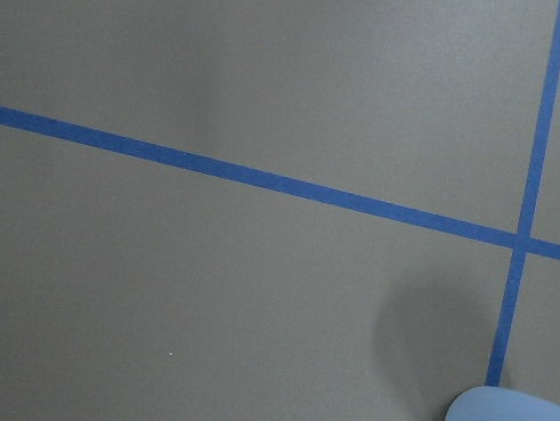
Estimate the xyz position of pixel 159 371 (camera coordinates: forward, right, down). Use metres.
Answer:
(0.315, -0.071, 0.094)

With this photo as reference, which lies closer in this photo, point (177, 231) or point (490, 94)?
point (177, 231)

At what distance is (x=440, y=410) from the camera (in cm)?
33.9

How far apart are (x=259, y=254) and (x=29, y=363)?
144 millimetres

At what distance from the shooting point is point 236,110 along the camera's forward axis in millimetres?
318

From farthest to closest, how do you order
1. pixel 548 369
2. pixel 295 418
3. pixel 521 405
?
pixel 548 369 → pixel 295 418 → pixel 521 405

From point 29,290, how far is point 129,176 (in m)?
0.085

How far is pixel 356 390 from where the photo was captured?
33.2 cm

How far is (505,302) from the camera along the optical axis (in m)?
0.344

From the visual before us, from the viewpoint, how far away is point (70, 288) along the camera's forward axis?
308 millimetres

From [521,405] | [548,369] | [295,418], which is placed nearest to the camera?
[521,405]

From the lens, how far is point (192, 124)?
315mm

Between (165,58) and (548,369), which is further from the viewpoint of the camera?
(548,369)

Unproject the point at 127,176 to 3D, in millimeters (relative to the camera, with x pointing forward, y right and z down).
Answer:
(311, -89, -20)

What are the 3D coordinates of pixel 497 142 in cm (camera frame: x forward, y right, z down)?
(34.1, 14.2, -4.5)

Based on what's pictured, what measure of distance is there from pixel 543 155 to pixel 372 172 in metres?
0.118

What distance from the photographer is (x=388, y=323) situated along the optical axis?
33.4cm

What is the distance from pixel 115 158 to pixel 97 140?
0.014m

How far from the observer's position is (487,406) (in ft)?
1.006

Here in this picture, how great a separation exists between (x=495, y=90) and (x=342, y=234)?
0.452 ft

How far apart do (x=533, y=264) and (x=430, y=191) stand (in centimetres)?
8.6

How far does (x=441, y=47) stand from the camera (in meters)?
0.334

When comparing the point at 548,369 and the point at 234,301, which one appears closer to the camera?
the point at 234,301
